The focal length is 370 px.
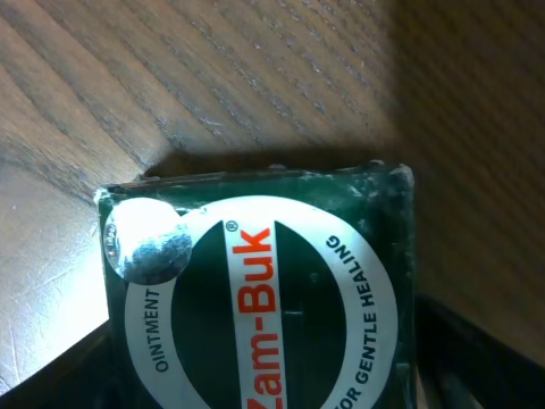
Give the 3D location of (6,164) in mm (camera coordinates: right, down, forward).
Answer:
(-70, -11, 95)

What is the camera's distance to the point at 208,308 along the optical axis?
0.234ft

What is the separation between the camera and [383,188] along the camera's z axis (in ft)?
0.225

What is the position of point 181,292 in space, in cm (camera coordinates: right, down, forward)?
(-1.8, 1.7, 7.1)

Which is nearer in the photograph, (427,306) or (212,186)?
(212,186)

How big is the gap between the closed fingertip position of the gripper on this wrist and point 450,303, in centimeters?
5.0

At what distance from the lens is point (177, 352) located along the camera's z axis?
0.072 meters

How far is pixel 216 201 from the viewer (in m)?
0.068

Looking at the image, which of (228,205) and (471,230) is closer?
(228,205)

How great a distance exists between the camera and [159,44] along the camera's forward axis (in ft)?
0.296

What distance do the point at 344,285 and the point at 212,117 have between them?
0.171 feet

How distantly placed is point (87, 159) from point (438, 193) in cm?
9.1

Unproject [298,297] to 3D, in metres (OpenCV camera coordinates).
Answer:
(0.005, 0.018, 0.071)

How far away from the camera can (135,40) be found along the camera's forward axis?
9.0 cm

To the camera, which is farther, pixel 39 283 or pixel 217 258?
pixel 39 283

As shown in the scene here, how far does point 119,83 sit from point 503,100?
0.313 ft

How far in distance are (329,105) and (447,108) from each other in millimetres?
29

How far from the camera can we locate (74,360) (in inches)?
2.74

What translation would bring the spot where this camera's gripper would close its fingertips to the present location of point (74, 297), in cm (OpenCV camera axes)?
(-5.3, -0.9, 0.5)

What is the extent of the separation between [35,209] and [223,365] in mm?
66

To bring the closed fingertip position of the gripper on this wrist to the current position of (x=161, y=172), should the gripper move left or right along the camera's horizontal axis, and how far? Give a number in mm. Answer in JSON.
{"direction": "left", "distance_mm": 27}

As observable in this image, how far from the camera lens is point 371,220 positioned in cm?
6.9

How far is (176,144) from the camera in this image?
3.69 inches

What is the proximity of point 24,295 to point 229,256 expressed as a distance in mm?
70
